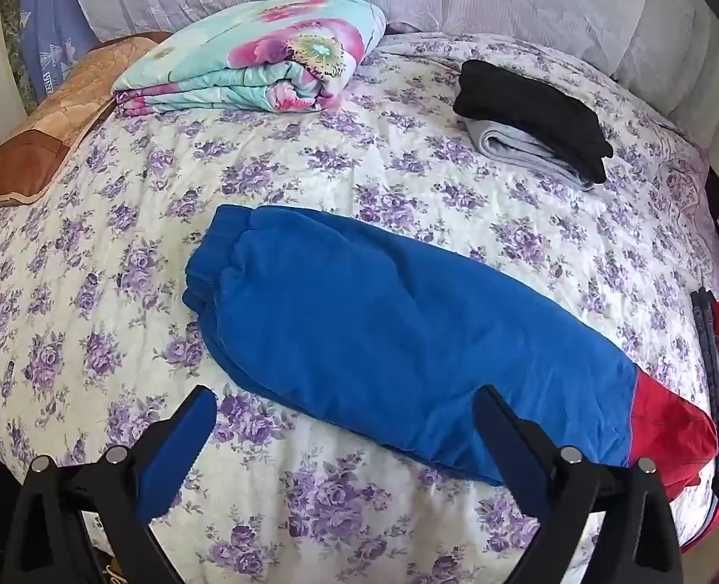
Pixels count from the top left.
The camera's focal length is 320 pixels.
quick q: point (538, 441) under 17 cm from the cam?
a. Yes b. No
a

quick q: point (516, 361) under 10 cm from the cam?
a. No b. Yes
a

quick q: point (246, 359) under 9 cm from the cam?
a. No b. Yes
a

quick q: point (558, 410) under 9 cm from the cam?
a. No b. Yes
a

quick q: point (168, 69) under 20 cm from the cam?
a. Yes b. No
b

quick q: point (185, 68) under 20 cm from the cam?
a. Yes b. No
b

